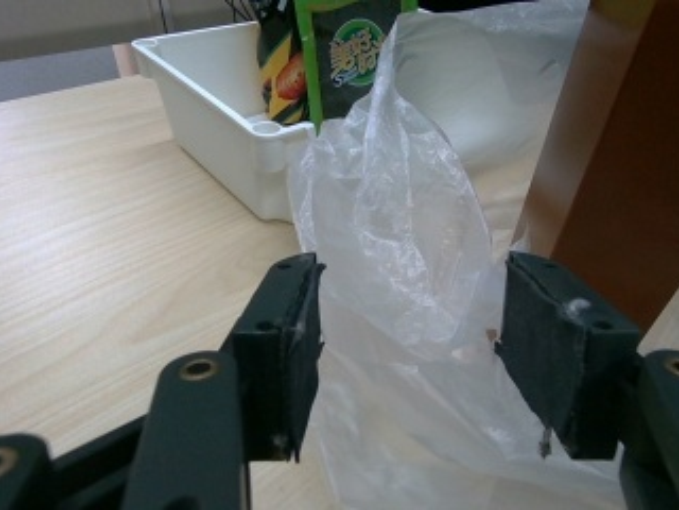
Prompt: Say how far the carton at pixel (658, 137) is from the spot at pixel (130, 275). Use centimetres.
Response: 27.7

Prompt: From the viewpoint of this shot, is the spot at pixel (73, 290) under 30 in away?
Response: yes

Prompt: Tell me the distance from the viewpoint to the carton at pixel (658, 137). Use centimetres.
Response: 12.0

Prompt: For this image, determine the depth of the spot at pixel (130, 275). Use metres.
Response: 0.290

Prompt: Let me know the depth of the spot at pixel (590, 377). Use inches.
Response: 2.7

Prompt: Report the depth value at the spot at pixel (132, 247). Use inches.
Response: 12.1

